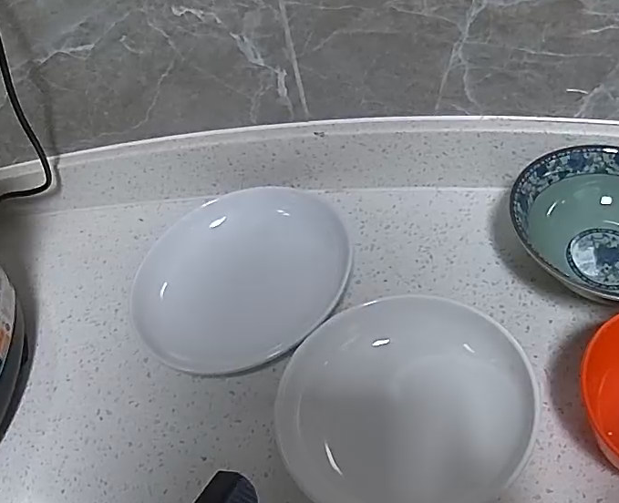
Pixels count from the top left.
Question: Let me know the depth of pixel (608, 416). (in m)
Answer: That's 0.26 metres.

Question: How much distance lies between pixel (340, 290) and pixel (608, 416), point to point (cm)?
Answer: ~19 centimetres

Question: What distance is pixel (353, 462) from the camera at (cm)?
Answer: That's 29 centimetres.

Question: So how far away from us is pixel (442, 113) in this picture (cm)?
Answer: Depth: 40 centimetres.

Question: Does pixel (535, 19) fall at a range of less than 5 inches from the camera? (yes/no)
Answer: no

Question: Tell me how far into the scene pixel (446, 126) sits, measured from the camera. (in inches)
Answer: I'd estimate 16 inches.

